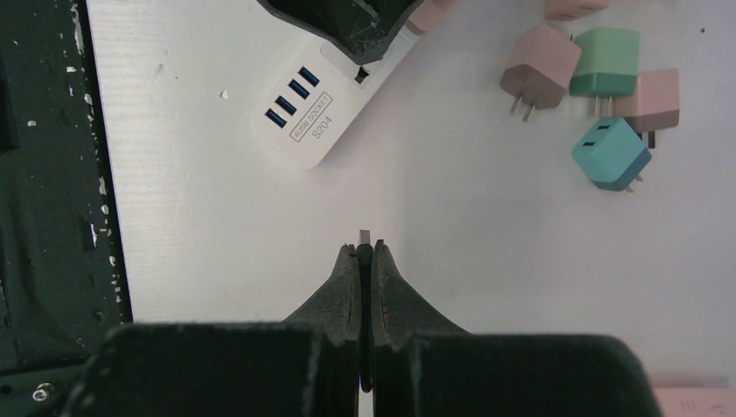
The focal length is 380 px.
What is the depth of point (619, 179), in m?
0.290
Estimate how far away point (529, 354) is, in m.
0.033
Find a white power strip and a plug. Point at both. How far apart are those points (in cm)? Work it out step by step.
White power strip: at (325, 89), depth ~ 22.3 cm
Plug: at (537, 74), depth ~ 25.8 cm
Difference across the image ~ 14.4 cm
Depth difference = 25.8 - 22.3 = 3.5 cm
Distance = sqrt(difference across the image**2 + depth difference**2) = sqrt(14.4**2 + 3.5**2) = 14.8 cm
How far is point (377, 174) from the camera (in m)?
0.272
